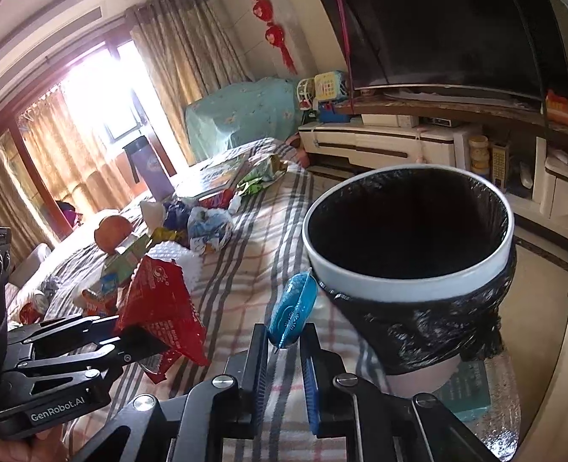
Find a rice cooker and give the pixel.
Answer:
can't see any rice cooker
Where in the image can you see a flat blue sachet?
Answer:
x=290, y=308
